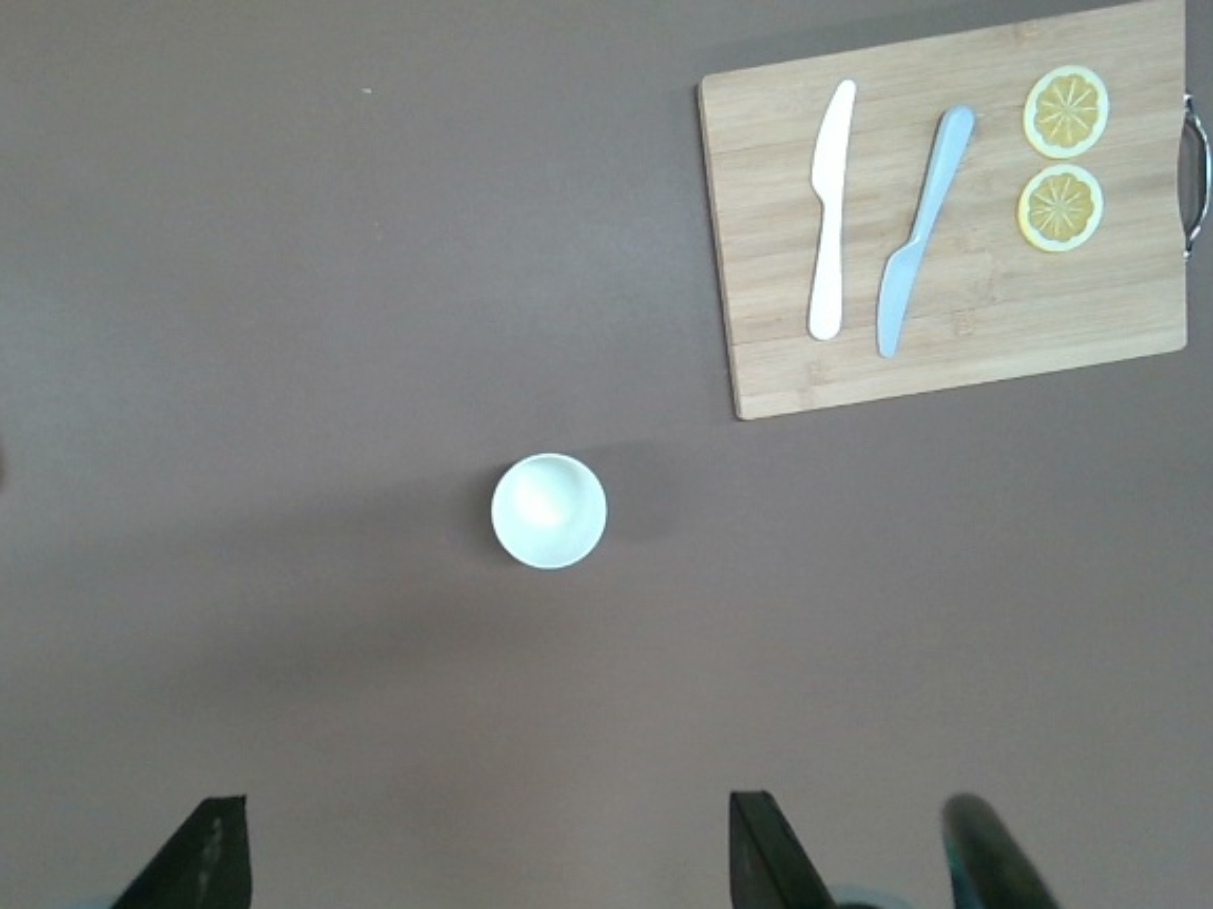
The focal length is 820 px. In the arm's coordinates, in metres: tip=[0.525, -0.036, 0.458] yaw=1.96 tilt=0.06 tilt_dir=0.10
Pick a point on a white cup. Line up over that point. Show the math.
White cup: at (549, 507)
Going straight down, the gripper lands at: (532, 486)
Offset right in the image: about 0.013 m
Offset up in the image: about -0.015 m
Image right, in the arm's axes = (cos(yaw), sin(yaw)) = (cos(1.96), sin(1.96)) = (-0.379, 0.925)
Image up, in the arm's axes = (-sin(yaw), cos(yaw)) = (-0.925, -0.379)
Move = offset right * image right + offset up * image up = 0.013 * (-0.379, 0.925) + (-0.015) * (-0.925, -0.379) = (0.009, 0.018) m
Target = tip + move = (0.525, -0.036) + (0.009, 0.018) = (0.534, -0.018) m
Length of the move = sqrt(0.009^2 + 0.018^2) = 0.02012 m
Lined up before moving (within 0.02 m)? 0.02012 >= 0.02, so no
